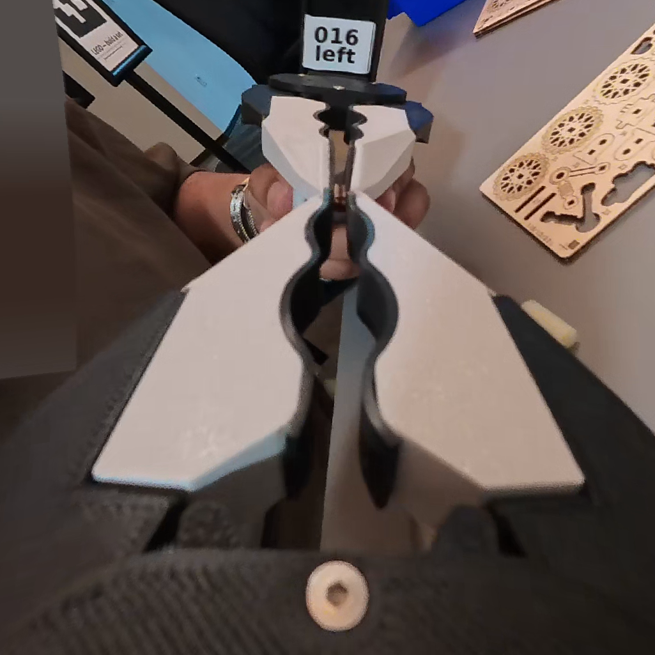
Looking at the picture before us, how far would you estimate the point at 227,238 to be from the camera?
38.5 centimetres

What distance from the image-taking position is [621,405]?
0.076 meters

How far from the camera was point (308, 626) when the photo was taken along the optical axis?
0.054 m

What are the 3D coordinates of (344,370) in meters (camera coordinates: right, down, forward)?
(0.010, 0.021, 0.305)

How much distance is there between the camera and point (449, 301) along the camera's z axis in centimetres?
9.3

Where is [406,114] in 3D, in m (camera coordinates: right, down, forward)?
(0.036, -0.099, 0.222)

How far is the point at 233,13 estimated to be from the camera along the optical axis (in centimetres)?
113.9

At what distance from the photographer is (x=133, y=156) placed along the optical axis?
0.405m

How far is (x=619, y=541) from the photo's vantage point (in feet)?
0.205

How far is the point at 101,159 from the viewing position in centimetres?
34.3

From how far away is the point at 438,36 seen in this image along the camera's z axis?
46.6 centimetres

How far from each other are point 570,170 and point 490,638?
25.3cm

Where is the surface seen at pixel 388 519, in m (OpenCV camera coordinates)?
(0.026, 0.077, 0.233)
